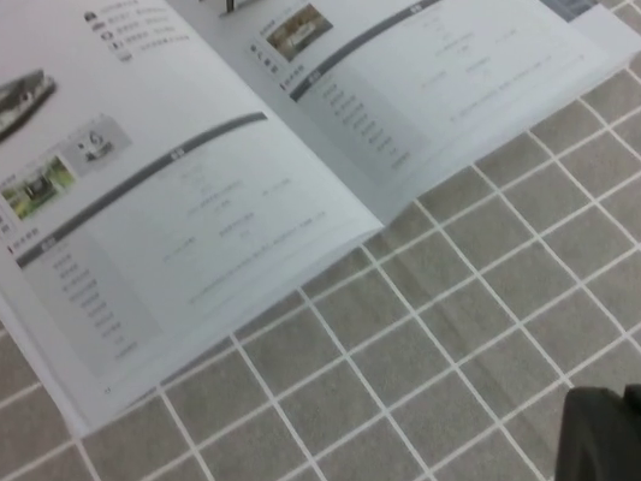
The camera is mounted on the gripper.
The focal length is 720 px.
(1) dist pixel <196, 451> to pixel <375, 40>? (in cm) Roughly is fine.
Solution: 29
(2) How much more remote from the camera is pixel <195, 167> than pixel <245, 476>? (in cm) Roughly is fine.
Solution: 6
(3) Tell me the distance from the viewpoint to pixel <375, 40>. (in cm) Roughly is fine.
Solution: 50
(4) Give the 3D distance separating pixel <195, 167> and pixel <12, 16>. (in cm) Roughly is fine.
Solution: 18
